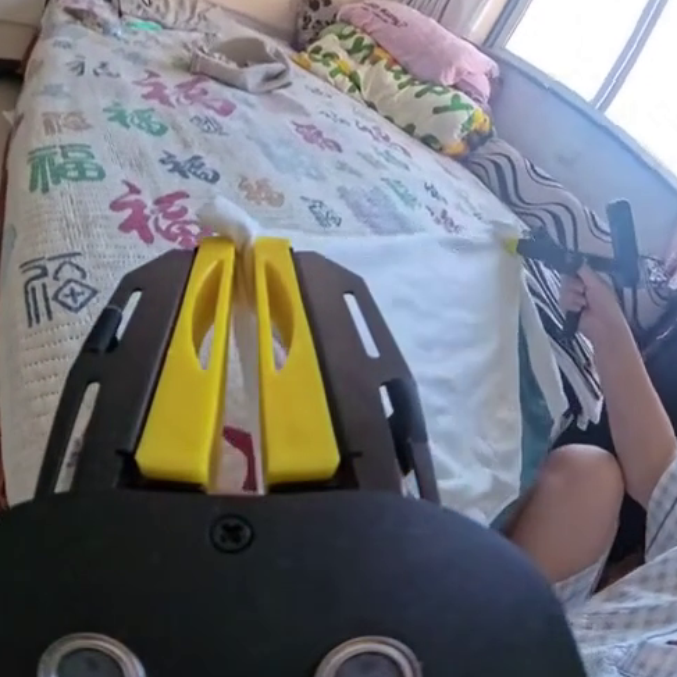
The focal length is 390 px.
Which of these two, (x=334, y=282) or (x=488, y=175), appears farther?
(x=488, y=175)

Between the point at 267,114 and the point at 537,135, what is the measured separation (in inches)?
64.52

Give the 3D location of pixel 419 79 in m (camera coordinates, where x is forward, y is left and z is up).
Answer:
(1.568, -0.444, 1.163)

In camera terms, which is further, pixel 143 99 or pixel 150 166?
pixel 143 99

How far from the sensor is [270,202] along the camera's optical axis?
21.27 inches

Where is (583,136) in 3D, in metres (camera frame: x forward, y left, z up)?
(1.634, -1.301, 0.884)

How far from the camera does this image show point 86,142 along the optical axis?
403mm

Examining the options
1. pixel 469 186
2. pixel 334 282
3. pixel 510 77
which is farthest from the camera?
pixel 510 77

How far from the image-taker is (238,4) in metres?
1.628

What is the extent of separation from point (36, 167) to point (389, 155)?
3.095 ft

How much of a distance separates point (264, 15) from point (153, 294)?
8.422ft

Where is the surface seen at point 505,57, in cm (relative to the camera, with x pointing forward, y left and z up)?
(178.5, -106.7, 148.4)

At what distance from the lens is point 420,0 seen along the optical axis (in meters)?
1.828

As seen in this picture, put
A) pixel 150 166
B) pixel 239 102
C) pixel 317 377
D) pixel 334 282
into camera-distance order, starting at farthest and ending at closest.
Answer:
pixel 239 102
pixel 150 166
pixel 334 282
pixel 317 377

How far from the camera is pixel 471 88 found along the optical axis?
63.32 inches

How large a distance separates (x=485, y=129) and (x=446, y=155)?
27.2cm

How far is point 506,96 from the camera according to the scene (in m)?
1.783

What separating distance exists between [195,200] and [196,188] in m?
0.026

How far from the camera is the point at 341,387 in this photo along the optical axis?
8.2cm

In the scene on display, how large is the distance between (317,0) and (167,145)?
2067 mm

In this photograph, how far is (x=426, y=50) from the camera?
153.3 centimetres

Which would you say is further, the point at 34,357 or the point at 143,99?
the point at 143,99

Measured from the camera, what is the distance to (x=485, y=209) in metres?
1.279
